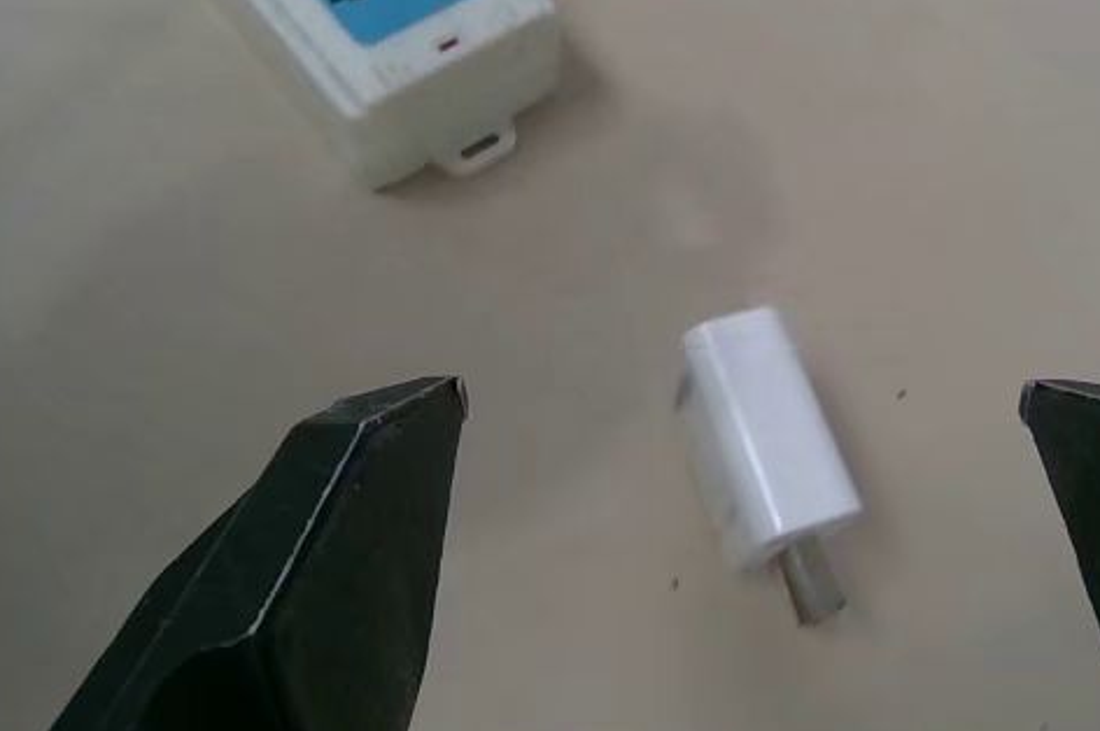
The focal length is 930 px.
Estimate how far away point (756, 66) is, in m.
0.249
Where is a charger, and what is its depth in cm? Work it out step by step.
Location: (767, 455)
Edges: (712, 319), (828, 616)
Apparent size = √((828 − 712)² + (616 − 319)²) = 319 px
Physical size ≈ 6.4 cm
Distance = focal length × physical size ÷ apparent size = 930 × 6.4 ÷ 319 = 18.7 cm
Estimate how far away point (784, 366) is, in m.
0.183
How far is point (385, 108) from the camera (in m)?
0.196
